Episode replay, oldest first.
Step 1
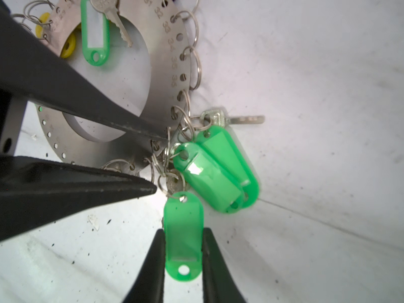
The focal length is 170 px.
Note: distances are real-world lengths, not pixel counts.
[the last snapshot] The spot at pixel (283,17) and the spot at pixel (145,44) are 8.5 centimeters apart.
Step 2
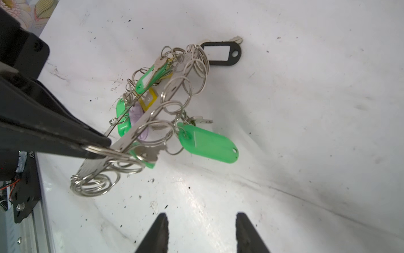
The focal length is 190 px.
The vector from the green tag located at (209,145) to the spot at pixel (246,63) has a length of 8.9 centimeters.
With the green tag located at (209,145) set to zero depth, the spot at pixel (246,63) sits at 4.7 centimeters.
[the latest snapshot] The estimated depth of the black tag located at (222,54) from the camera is 19.0 centimeters.
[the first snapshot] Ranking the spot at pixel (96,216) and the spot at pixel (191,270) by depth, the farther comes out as the spot at pixel (96,216).
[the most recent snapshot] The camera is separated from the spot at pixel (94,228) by 24.0 centimeters.
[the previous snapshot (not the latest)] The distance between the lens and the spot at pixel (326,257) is 9.7 centimeters.
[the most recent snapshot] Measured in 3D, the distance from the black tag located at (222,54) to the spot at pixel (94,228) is 24.4 centimeters.
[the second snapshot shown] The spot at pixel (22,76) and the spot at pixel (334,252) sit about 21.6 centimeters from each other.
